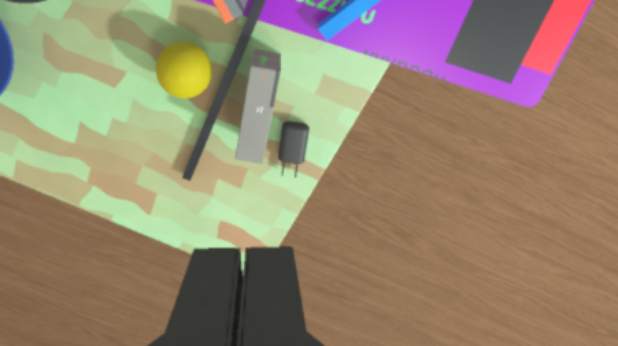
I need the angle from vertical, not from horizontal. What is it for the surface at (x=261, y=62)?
1°.
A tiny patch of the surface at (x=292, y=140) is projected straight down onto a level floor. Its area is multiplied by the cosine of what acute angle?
2°.
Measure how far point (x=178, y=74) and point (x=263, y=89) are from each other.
7 centimetres.
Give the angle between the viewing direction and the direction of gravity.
27°.
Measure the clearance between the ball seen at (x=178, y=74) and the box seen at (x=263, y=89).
3 centimetres.
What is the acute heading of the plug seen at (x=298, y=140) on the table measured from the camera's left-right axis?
82°.
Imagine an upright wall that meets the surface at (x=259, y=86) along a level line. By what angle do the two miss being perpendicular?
0°.
